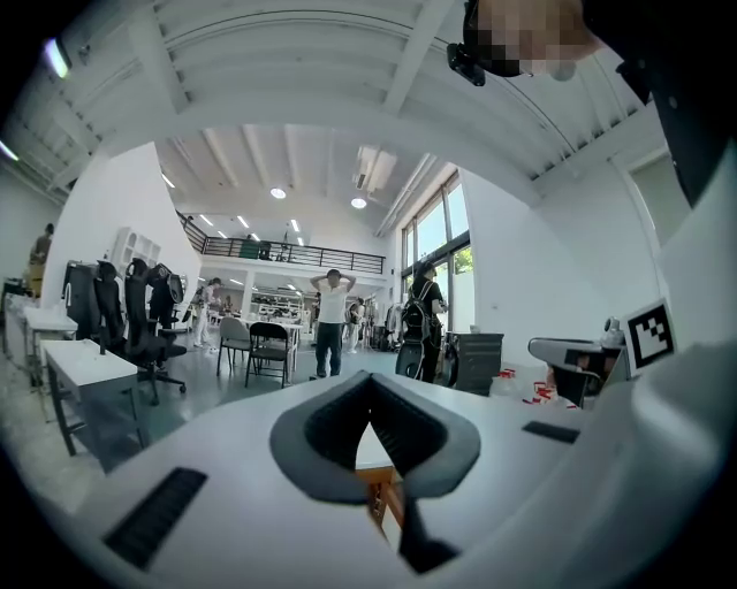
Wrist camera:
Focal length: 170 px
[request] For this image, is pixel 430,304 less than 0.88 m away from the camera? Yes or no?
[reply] No
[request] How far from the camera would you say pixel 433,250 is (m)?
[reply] 4.32 m
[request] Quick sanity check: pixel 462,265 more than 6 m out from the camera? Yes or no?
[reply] No
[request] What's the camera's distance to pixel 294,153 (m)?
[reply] 4.33 m
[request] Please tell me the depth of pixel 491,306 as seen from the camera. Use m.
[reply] 2.16 m
